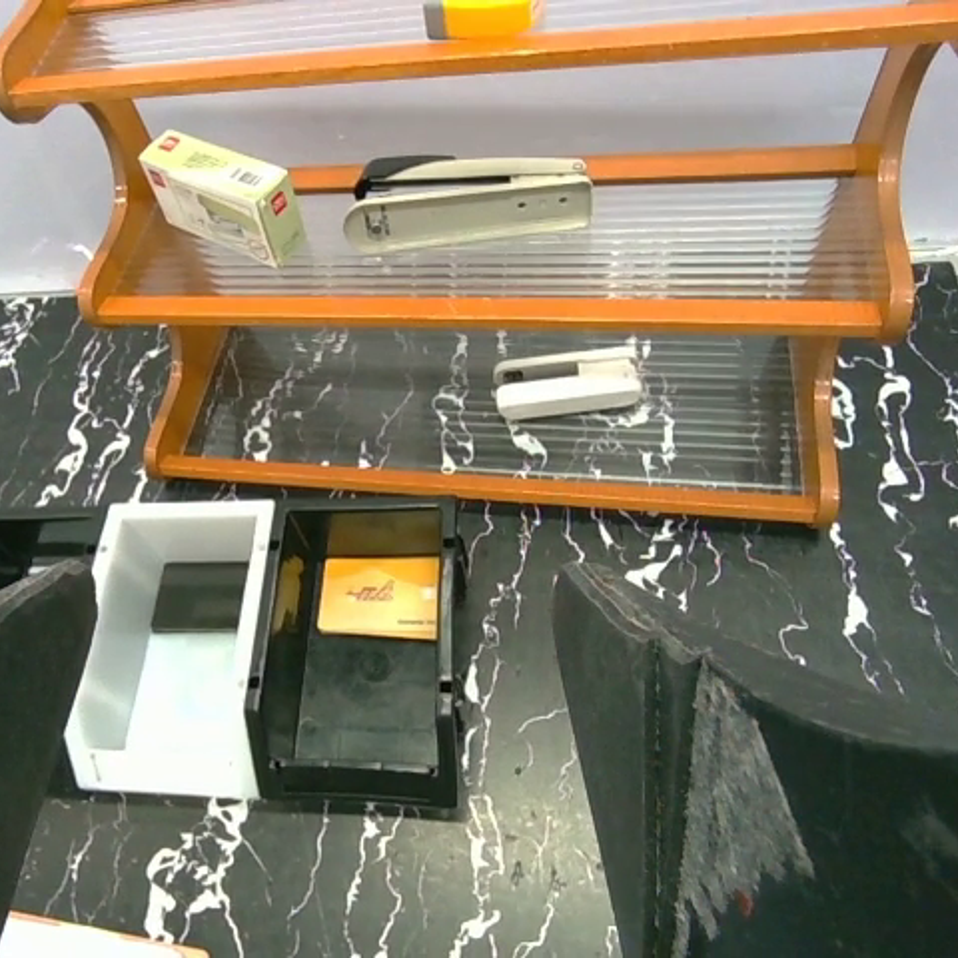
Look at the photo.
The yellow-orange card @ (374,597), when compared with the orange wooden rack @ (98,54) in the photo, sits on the right.
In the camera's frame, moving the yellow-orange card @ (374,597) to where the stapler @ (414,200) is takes 2.4 cm right, 25.4 cm up and 6.0 cm back.
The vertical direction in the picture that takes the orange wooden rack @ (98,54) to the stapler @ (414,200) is down.
